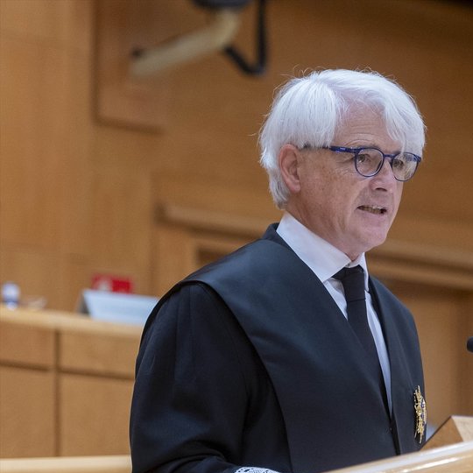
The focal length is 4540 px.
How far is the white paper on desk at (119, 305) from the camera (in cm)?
824.6
